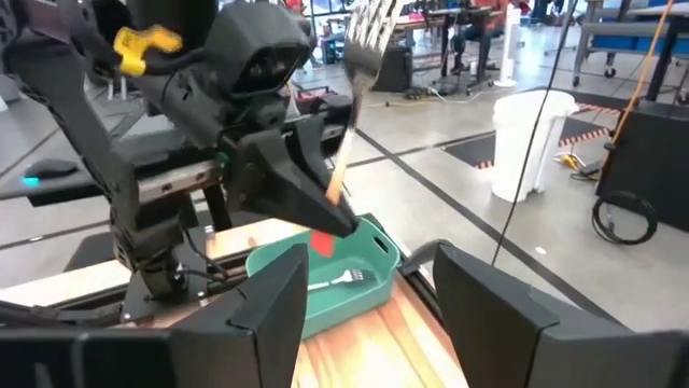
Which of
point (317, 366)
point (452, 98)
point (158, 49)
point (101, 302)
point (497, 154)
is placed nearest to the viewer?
point (158, 49)

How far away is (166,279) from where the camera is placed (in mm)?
524

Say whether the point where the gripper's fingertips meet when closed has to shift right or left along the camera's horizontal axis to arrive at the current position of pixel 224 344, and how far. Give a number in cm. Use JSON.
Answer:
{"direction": "left", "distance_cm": 2.6}

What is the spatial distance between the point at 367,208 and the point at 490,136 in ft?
5.098

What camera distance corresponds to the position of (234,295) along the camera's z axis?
70mm

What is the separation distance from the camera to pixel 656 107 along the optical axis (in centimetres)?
178.2

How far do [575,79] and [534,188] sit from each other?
2.670 metres

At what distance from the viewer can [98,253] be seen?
2.044 meters

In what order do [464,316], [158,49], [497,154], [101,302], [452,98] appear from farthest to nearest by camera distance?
[452,98], [497,154], [101,302], [158,49], [464,316]

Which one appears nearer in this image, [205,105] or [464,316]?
[464,316]

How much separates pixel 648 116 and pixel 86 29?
225.1 cm

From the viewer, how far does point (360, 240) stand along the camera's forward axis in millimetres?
587

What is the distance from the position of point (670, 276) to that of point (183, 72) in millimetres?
2110

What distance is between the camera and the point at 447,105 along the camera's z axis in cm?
399.4

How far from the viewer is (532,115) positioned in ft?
6.125

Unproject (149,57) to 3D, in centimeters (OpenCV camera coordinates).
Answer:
(-12.5, -9.0, 22.4)

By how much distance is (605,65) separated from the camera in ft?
14.084

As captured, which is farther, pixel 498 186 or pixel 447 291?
pixel 498 186

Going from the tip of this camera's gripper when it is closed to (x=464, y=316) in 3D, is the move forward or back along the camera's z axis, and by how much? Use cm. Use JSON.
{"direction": "back", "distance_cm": 2.3}

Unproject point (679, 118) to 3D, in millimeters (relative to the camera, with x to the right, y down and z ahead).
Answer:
(1596, -369, 1638)

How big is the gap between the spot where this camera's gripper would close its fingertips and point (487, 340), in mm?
41

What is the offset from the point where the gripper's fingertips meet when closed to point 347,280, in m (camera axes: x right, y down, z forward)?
(-0.003, 0.116, 0.447)

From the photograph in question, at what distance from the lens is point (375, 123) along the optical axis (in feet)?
12.102

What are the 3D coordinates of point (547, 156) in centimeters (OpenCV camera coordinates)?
(124.1, -23.8, 209.9)

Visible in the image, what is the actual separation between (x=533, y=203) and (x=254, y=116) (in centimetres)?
230.9

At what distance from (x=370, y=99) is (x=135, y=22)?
4.427 meters

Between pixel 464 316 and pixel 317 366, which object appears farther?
pixel 317 366
